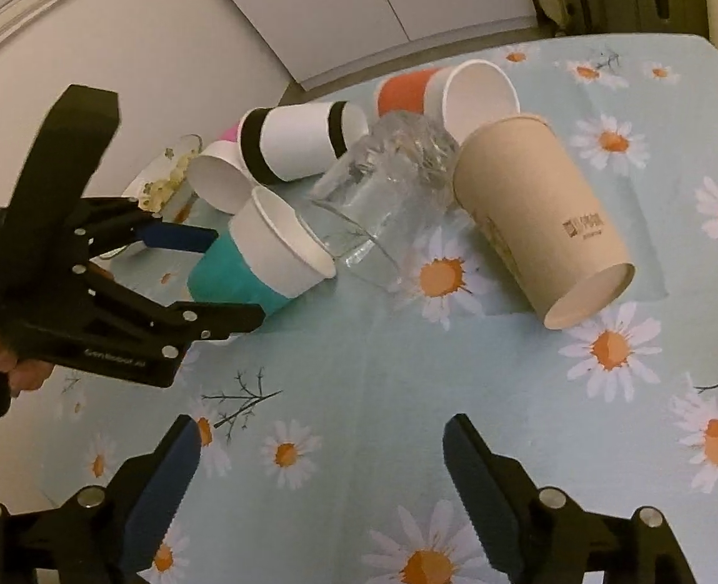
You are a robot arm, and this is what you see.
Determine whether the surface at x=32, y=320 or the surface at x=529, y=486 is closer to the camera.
The surface at x=529, y=486, it seems.
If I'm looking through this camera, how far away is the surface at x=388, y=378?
The camera is 20.1 centimeters from the surface at x=388, y=378.
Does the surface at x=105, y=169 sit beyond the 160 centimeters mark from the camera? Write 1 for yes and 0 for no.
0
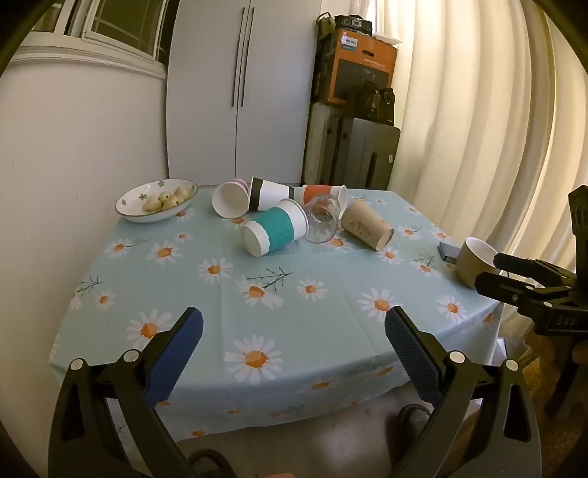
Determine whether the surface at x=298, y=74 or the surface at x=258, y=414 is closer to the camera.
The surface at x=258, y=414, it seems.
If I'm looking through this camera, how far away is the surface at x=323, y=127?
The camera is 132.8 centimeters from the surface at x=323, y=127.
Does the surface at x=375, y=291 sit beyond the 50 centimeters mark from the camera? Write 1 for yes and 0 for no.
0
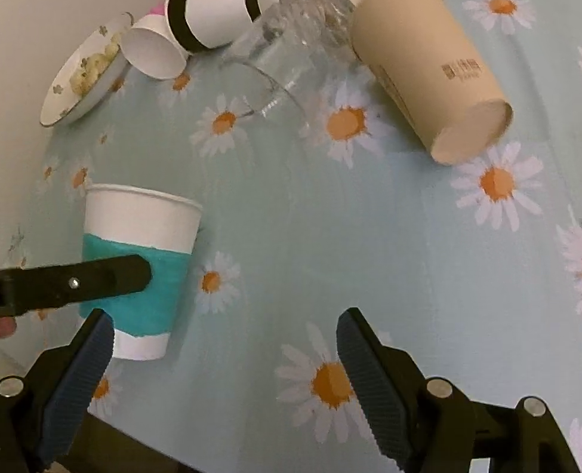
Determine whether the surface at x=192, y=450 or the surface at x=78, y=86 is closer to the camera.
The surface at x=192, y=450, it seems.
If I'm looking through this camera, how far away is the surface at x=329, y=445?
The camera is 16.4 centimeters from the surface at x=329, y=445.
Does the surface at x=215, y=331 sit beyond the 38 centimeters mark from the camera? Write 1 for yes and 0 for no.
0
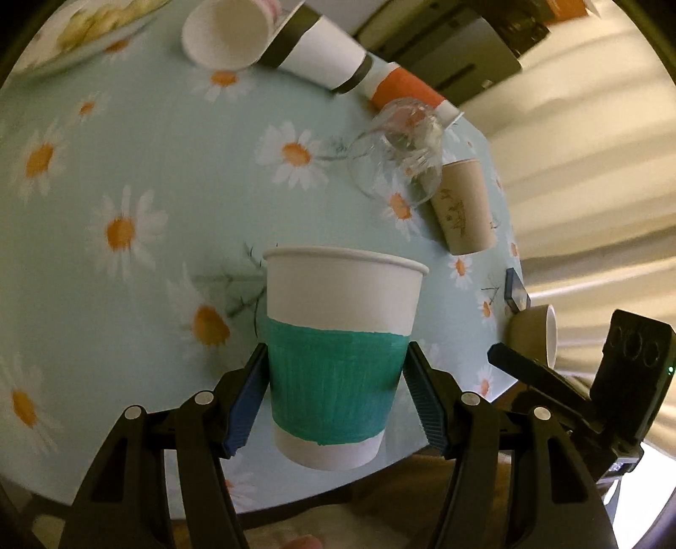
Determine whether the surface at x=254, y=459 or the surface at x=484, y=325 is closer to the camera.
The surface at x=254, y=459, it seems.
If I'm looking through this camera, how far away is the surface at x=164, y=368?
The camera is 11.0 centimeters from the surface at x=164, y=368.
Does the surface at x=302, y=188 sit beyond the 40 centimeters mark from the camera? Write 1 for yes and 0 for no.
0
